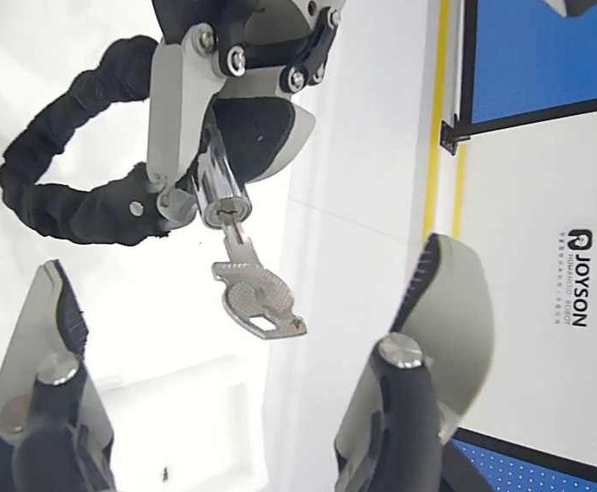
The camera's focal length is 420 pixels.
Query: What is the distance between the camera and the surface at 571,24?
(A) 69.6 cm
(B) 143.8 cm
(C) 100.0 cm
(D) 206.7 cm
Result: (D) 206.7 cm
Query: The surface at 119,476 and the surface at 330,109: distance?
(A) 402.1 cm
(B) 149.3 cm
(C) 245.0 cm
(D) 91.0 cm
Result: (B) 149.3 cm
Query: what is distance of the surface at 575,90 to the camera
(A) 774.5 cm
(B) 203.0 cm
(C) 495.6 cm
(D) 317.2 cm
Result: (B) 203.0 cm
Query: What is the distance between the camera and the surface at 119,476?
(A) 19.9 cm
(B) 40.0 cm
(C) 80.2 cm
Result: (B) 40.0 cm
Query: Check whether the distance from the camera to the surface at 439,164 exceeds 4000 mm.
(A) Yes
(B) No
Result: (B) No
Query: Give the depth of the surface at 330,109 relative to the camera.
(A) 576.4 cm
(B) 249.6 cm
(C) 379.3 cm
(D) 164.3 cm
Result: (D) 164.3 cm
